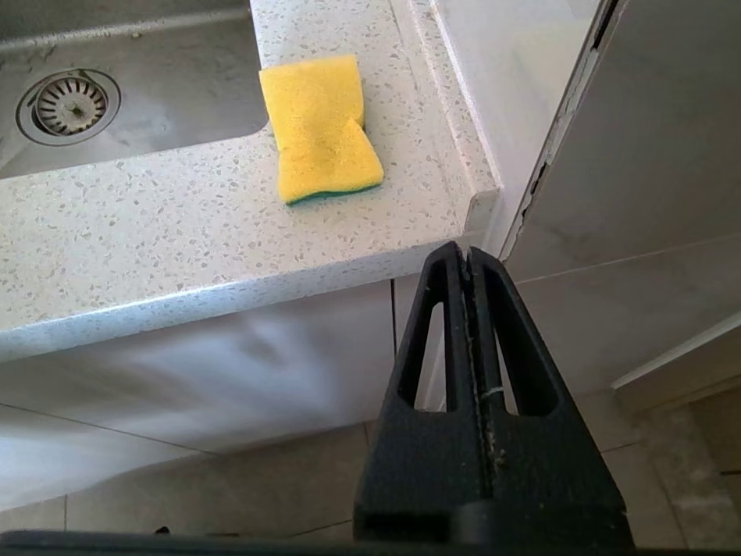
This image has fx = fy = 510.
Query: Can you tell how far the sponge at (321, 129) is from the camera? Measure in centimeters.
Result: The depth of the sponge at (321, 129) is 30.5 centimeters.
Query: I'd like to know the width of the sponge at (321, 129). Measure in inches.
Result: Measured across, the sponge at (321, 129) comes to 2.2 inches.
